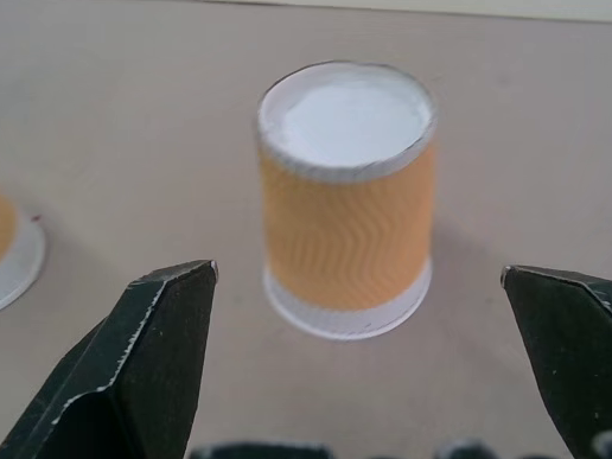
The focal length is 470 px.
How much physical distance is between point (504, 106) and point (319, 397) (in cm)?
18.7

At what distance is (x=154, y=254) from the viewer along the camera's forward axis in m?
0.210

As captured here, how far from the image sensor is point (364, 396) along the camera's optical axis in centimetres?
16.1

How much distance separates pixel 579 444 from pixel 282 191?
0.346ft

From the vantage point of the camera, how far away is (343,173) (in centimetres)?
13.6

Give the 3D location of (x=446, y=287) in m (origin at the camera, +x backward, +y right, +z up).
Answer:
(-0.185, 0.056, -0.023)

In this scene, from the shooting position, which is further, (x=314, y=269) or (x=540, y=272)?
(x=314, y=269)

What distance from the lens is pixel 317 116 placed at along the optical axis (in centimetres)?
14.5

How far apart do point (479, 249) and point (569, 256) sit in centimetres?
3.6

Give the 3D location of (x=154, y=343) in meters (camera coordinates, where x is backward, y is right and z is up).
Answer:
(-0.068, -0.022, -0.016)

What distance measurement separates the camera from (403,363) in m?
0.167

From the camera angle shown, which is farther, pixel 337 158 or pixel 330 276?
pixel 330 276

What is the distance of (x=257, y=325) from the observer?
0.182 metres

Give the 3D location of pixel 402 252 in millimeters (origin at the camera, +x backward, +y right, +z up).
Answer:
(-167, 35, -8)

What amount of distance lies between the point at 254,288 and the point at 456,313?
80mm

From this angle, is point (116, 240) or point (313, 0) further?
point (313, 0)

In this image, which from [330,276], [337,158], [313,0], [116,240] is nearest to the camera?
[337,158]

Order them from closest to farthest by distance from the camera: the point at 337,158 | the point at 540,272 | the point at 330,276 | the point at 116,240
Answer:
the point at 540,272 < the point at 337,158 < the point at 330,276 < the point at 116,240

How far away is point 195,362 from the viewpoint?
85mm

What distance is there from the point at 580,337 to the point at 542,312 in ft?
0.041

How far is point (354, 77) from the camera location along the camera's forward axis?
6.01 inches

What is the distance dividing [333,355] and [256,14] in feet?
0.843

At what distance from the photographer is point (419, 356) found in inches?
6.63
